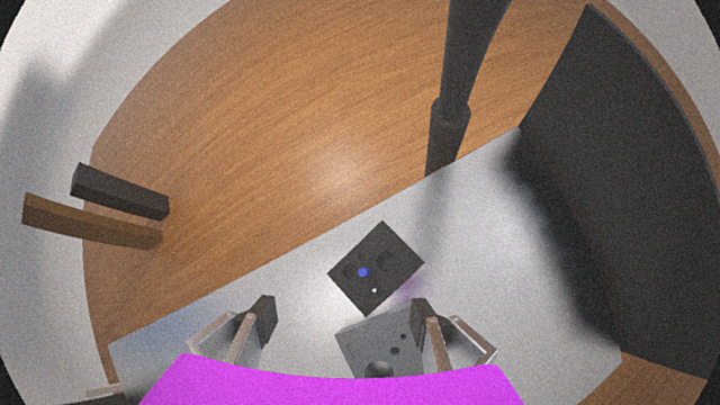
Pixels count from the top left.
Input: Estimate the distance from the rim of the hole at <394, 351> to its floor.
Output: 14 mm
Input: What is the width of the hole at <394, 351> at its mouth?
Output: 17 mm
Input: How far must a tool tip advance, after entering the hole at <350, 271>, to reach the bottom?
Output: 8 mm
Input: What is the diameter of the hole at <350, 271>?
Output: 28 mm
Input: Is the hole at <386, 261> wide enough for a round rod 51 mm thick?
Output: Nope
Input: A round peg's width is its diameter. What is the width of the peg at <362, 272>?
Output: 15 mm
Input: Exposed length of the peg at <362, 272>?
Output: 34 mm
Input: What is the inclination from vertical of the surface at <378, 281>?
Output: 90°
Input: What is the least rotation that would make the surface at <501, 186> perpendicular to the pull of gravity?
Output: 0°
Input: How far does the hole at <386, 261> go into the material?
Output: 10 mm
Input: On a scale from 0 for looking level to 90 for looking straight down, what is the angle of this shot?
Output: 72°
